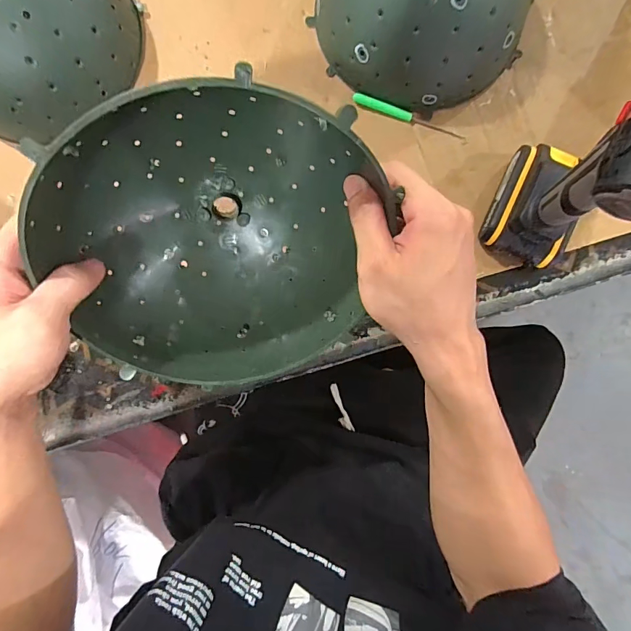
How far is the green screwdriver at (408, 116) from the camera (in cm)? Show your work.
Opposite edges: (352, 98), (464, 137)
Actual size parallel to the image plane ≈ 12.2 cm
Size in the image = √((464 - 352)² + (137 - 98)²) = 119 px
Focal length ≈ 410 px
Depth = focal length · actual size / size in the image = 410 · 12.2 / 119 = 42.0 cm
